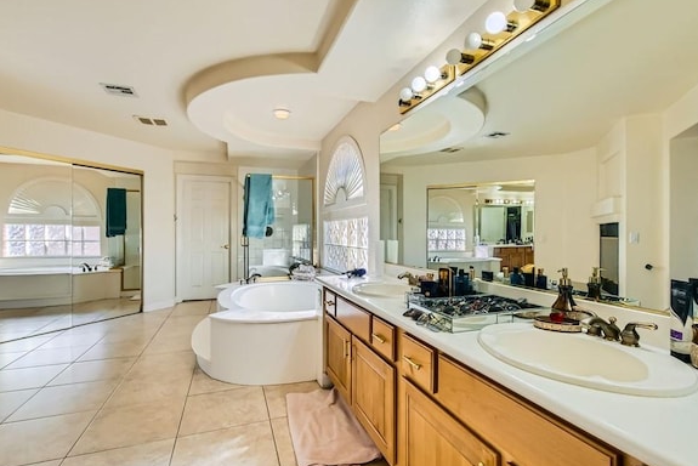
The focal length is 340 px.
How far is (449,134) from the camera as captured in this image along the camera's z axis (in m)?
1.95

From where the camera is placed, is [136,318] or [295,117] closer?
[295,117]

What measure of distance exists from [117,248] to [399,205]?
503 cm

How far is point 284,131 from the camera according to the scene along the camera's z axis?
4.16 m

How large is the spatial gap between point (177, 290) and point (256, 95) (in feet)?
12.5

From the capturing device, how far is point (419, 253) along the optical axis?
2281mm

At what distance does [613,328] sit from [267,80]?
94.1 inches

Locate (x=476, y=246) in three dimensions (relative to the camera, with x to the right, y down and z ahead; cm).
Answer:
(66, 7, 178)

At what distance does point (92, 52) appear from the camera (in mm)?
2329

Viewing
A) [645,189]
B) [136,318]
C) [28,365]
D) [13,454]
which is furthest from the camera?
[136,318]

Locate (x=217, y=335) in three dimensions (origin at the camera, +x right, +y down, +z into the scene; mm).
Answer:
(-1039, 812, 2703)

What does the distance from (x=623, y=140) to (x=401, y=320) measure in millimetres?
1005

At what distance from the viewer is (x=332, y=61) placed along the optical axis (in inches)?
82.6

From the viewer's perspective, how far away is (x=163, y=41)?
7.21 ft

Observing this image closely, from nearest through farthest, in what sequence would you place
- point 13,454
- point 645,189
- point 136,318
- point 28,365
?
point 645,189 → point 13,454 → point 28,365 → point 136,318

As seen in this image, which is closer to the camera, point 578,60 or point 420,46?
point 578,60

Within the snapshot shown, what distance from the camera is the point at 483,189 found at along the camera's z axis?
1711 mm

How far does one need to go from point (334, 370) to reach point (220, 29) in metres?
2.28

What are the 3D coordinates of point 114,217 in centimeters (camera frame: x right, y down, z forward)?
(-366, -24, 533)

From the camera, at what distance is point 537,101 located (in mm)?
1452

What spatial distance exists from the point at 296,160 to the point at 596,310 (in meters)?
4.70

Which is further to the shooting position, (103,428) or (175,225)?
(175,225)

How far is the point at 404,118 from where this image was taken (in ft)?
7.61
